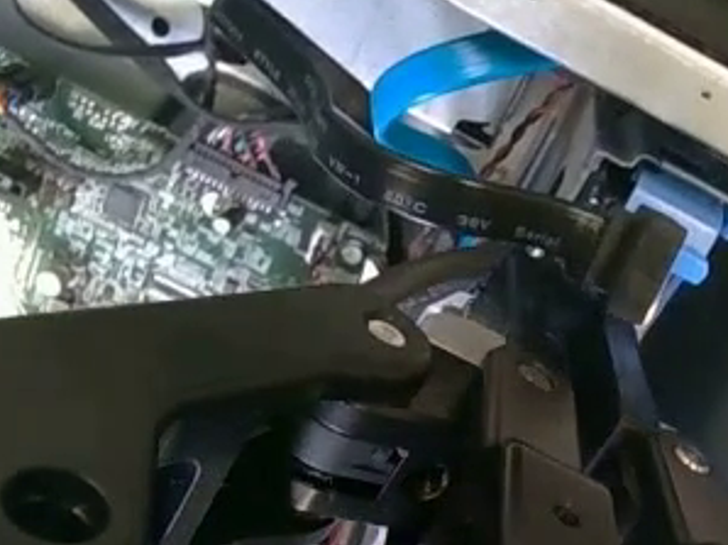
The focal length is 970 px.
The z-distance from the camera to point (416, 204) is 5 in.
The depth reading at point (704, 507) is 4 in.
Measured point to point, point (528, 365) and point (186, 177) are 8 in apart.
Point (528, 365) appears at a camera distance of 5 in.
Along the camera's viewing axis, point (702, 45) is 5 in out.
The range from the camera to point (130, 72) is 13 in.
